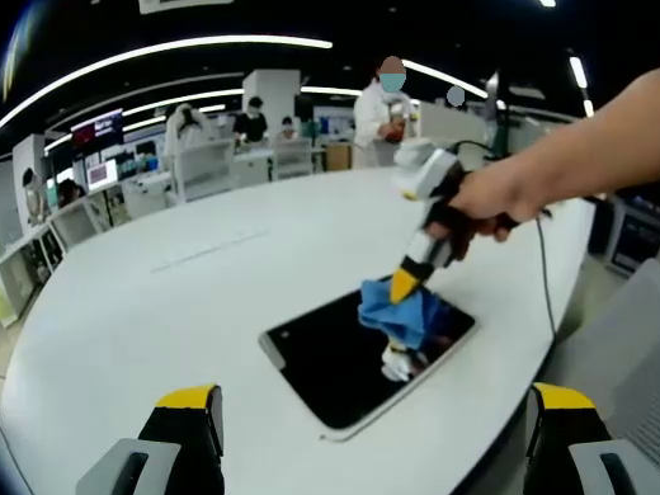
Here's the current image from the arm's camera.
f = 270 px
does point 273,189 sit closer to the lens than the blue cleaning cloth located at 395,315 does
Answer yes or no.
no
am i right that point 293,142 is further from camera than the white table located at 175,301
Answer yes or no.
yes
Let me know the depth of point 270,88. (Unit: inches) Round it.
206 in
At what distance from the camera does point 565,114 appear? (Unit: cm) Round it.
347 cm
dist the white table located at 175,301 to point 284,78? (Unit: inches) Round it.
249 in
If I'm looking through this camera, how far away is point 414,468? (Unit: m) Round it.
0.15 m
